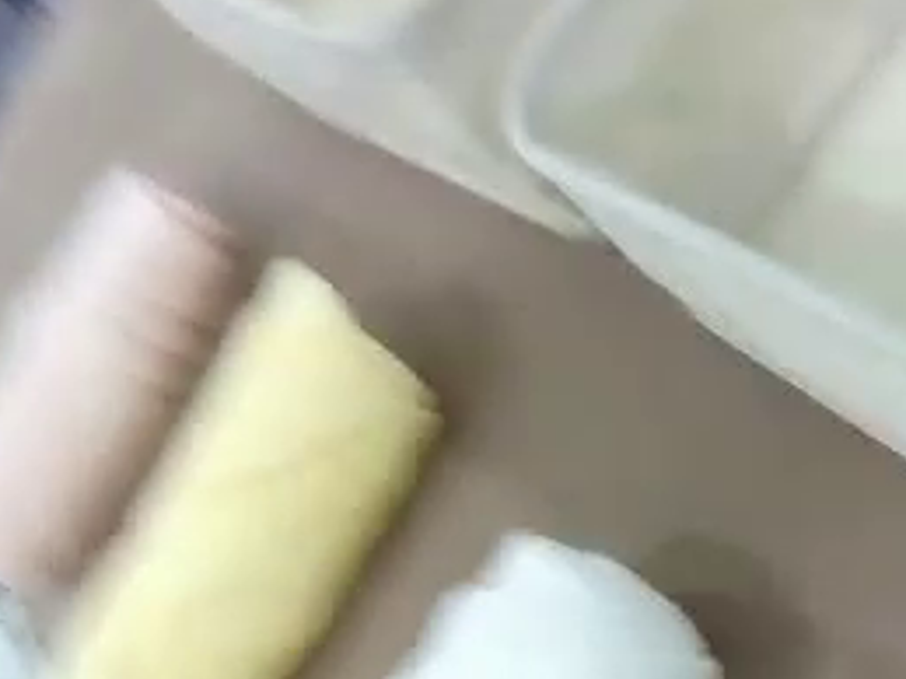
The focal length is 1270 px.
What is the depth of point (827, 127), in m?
0.428
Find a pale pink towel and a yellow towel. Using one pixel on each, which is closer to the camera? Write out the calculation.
Pale pink towel: at (40, 460), depth ≈ 64.1 cm
Yellow towel: at (295, 460), depth ≈ 47.3 cm
Compare the depths: 47.3 < 64.1
Closer: yellow towel
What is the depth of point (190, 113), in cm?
71.7
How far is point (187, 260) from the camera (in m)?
0.592
